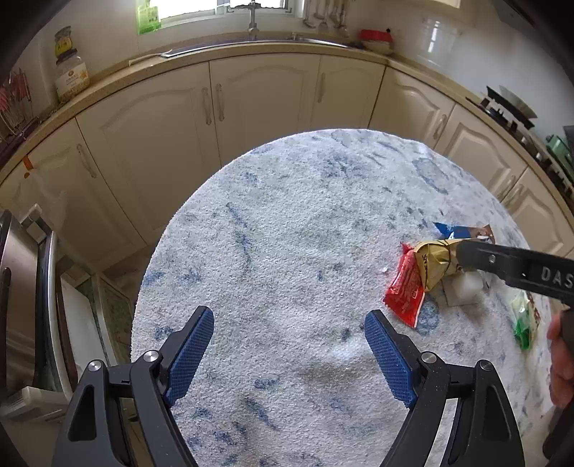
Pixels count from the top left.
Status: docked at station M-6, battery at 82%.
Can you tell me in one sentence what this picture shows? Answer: A robotic gripper is over a blue-and-white speckled surface with several small colorful packets on it, in a kitchen with cream cabinets, while another gripper arm reaches in from the right.
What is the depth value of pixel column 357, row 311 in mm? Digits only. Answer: 149
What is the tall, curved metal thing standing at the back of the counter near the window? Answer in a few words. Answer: A kitchen faucet
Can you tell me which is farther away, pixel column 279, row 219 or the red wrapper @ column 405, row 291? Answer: pixel column 279, row 219
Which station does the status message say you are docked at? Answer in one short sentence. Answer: I am docked at station M-6.
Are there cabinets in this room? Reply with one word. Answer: Yes
